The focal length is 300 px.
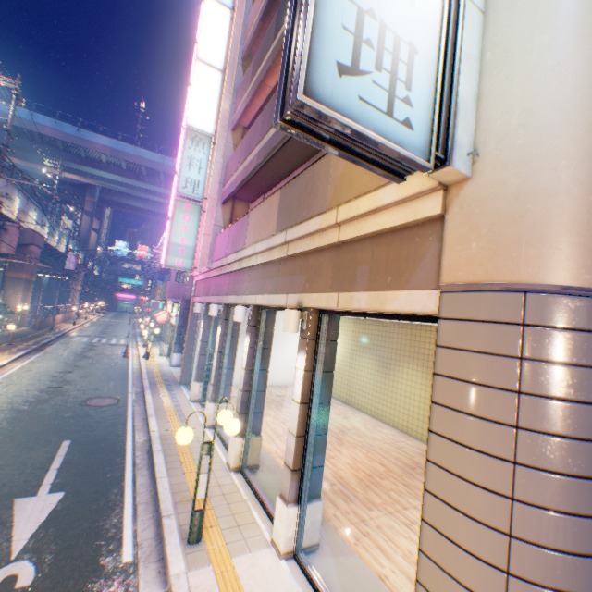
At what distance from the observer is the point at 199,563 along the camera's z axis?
4.67 m

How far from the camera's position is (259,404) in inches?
311

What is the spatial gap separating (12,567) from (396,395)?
38.4 ft

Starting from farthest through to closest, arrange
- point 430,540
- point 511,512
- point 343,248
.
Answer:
point 343,248 > point 430,540 > point 511,512

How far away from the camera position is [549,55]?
8.57 feet

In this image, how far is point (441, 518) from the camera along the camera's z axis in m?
2.69

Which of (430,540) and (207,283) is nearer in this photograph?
(430,540)

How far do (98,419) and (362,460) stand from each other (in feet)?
29.1

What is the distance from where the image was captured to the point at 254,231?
789cm

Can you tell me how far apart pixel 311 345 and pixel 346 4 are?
438 cm

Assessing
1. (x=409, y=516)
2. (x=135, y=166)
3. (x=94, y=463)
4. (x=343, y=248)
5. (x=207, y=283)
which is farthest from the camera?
(x=135, y=166)

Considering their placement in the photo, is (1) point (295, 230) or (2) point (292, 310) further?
(1) point (295, 230)

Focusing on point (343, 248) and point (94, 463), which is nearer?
point (343, 248)

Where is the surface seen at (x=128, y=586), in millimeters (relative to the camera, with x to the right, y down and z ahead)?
(-2481, 4300, 4375)

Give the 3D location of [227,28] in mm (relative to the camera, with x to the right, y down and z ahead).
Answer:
(-3572, -13881, 15344)

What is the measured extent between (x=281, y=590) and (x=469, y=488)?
369cm

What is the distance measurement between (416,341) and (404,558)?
309 inches

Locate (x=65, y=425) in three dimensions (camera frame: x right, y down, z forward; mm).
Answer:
(-7322, 4094, 9391)

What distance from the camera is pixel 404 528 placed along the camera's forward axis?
6117 millimetres

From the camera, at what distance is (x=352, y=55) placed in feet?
7.11

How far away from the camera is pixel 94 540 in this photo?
5.12m

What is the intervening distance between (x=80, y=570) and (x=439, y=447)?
5.72m

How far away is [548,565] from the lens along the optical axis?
87.5 inches
